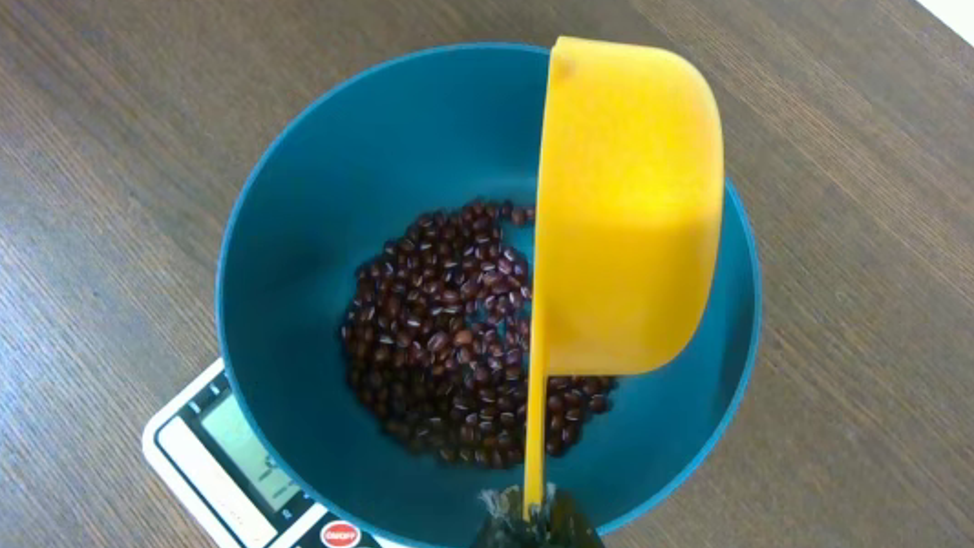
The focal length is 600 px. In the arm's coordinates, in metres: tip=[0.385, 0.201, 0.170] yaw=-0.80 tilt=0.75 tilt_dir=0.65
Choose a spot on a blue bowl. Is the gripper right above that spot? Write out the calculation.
Blue bowl: pixel (413, 143)
Spot straight below the gripper: (501, 503)
Gap right in the picture ≈ -0.041 m
Gap up in the picture ≈ 0.133 m
Picture right, in the arm's axes = (cos(yaw), sin(yaw)) = (cos(-0.80), sin(-0.80)) = (0.697, -0.717)
Picture up, in the arm's axes = (-sin(yaw), cos(yaw)) = (0.717, 0.697)
Move = gap right · picture right + gap up · picture up = -0.041 · (0.697, -0.717) + 0.133 · (0.717, 0.697) = (0.067, 0.122) m
Target = tip + move = (0.385, 0.201) + (0.067, 0.122) = (0.452, 0.323) m
Distance to move = √(0.067² + 0.122²) = 0.139 m
Lined up (within 0.02 m)? 0.139 ≥ 0.02, so no
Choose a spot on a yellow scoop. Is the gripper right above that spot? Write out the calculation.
Yellow scoop: pixel (633, 148)
Spot straight below the gripper: (501, 503)
Gap right in the picture ≈ 0.013 m
Gap up in the picture ≈ 0.060 m
Picture right, in the arm's axes = (cos(yaw), sin(yaw)) = (cos(-0.80), sin(-0.80)) = (0.697, -0.717)
Picture up, in the arm's axes = (-sin(yaw), cos(yaw)) = (0.717, 0.697)
Move = gap right · picture right + gap up · picture up = 0.013 · (0.697, -0.717) + 0.060 · (0.717, 0.697) = (0.052, 0.032) m
Target = tip + move = (0.385, 0.201) + (0.052, 0.032) = (0.437, 0.233) m
Distance to move = √(0.052² + 0.032²) = 0.061 m
Lined up (within 0.02 m)? 0.061 ≥ 0.02, so no
